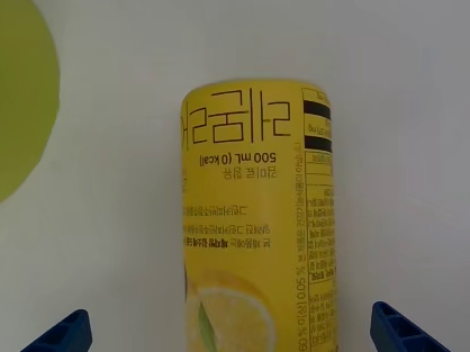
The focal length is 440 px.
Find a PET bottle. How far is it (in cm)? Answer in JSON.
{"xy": [253, 280], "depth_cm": 15.9}
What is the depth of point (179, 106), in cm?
23.5
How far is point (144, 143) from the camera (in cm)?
24.0
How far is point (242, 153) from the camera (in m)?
0.160
